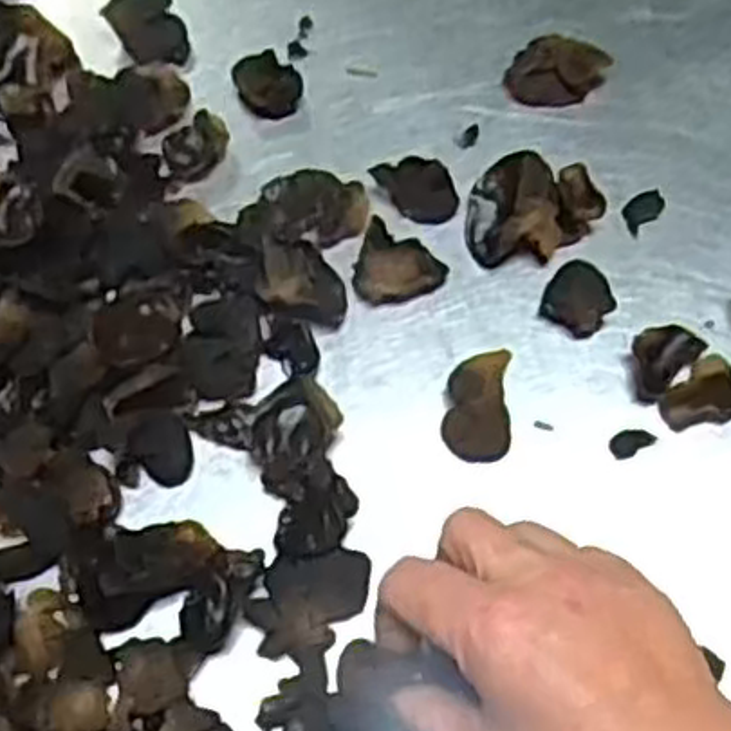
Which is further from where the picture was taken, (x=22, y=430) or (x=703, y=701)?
(x=22, y=430)

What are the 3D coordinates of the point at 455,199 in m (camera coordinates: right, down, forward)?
(0.038, -0.069, 0.492)

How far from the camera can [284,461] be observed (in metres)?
0.43

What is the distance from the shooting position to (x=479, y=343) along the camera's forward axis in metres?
0.47

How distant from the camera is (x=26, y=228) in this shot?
0.46m

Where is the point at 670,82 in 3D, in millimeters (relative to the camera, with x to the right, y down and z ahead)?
(136, -126, 518)

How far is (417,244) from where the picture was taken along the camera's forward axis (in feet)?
1.57

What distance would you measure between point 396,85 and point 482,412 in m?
0.16

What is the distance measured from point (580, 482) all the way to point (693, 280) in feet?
0.34

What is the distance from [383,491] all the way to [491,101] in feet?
0.60

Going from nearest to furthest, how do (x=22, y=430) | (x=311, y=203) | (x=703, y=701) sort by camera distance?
(x=703, y=701) < (x=22, y=430) < (x=311, y=203)

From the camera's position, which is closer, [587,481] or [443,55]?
[587,481]

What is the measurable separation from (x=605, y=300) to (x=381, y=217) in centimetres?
9.9

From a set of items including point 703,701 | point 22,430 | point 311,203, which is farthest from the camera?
point 311,203

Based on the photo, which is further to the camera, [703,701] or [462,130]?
[462,130]

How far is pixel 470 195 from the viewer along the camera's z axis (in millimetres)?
492

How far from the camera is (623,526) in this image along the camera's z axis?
0.43m

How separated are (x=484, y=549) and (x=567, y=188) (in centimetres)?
17.0

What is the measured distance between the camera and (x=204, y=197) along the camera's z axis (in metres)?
0.50

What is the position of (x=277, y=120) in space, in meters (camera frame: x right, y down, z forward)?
(-0.038, -0.106, 0.517)

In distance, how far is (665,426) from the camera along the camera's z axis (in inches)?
17.61

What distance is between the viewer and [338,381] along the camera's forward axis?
0.46 meters

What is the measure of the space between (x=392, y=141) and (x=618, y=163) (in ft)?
0.32
